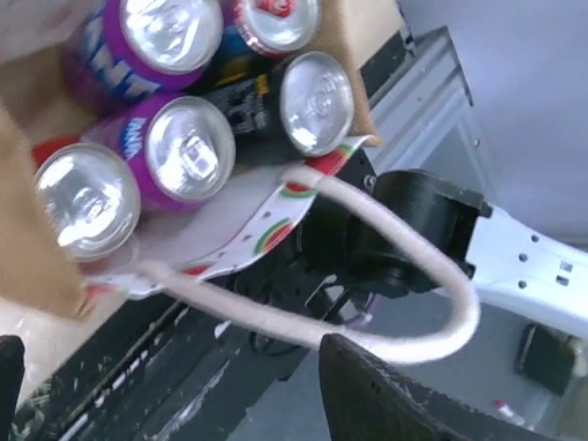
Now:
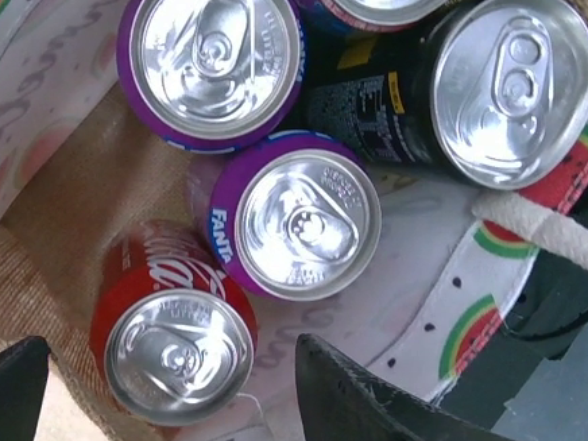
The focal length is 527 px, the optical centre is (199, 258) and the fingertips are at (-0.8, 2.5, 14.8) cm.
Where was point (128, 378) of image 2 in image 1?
[47, 204]
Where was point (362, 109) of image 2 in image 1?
[235, 98]
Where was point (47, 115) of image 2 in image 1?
[2, 31]
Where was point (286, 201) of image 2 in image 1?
[181, 131]
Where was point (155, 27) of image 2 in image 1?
out of view
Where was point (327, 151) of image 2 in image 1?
[213, 109]
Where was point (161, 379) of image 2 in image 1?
[69, 214]
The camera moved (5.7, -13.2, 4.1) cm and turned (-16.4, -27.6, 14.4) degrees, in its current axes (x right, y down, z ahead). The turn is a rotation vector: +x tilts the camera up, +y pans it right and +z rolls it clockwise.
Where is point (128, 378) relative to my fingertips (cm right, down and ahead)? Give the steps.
Match in image 1: (47, 204)
Lens distortion: small
With the camera's turn undone = (47, 204) rotated by (16.4, 27.6, -14.4) degrees = (275, 54)
Disparity in y = 54 - 378 = -324 px
Pixels from centre = 54 - 258 = -204 px
Depth = (focal length · move down - pixels from centre · move ahead) / disparity = (527 · (-13.2) - (-204) · 4.1) / (-324) = (-6956.4 - (-836.4)) / (-324) = -6120 / (-324) = 18.9 cm
Right of the camera = (x - centre x) · depth / focal length = (128 - 199) · 18.9 / 527 = -2.5 cm
Down from the camera = (y - centre y) · depth / focal length = (378 - 258) · 18.9 / 527 = 4.3 cm
Offset = (right, down, depth) - fingertips = (-2.5, 4.3, 18.9) - (-0.8, 2.5, 14.8) = (-1.7, 1.8, 4.1) cm
Would closing now pinch that exact spot? no
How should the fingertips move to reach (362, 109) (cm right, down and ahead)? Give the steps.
Match in image 1: (235, 98)
Lens distortion: small
With the camera's turn undone = (235, 98) rotated by (16.4, 27.6, -14.4) degrees = (468, -178)
Disparity in y = -178 - 109 = -287 px
Pixels from centre = -178 - 258 = -436 px
Depth = (focal length · move down - pixels from centre · move ahead) / disparity = (527 · (-13.2) - (-436) · 4.1) / (-287) = (-6956.4 - (-1787.6)) / (-287) = -5168.8 / (-287) = 18.0 cm
Right of the camera = (x - centre x) · depth / focal length = (362 - 199) · 18.0 / 527 = 5.6 cm
Down from the camera = (y - centre y) · depth / focal length = (109 - 258) · 18.0 / 527 = -5.1 cm
Offset = (right, down, depth) - fingertips = (5.6, -5.1, 18.0) - (-0.8, 2.5, 14.8) = (6.4, -7.6, 3.2) cm
Would closing now pinch that exact spot? no
